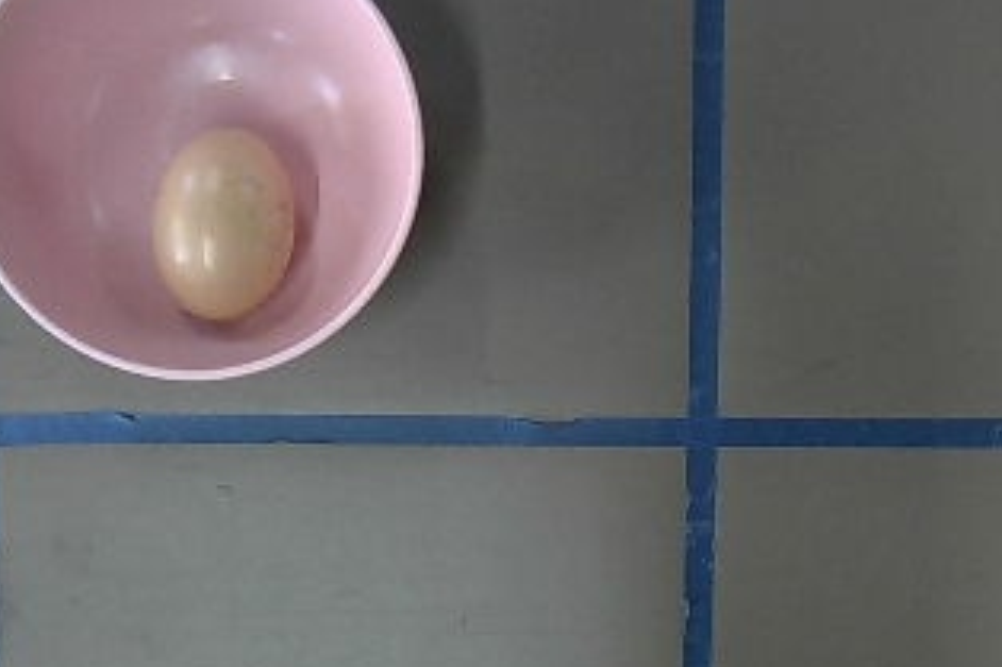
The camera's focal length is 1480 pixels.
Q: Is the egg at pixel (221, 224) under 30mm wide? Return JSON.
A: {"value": false}
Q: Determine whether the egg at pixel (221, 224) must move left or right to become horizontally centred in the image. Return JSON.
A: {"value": "right"}
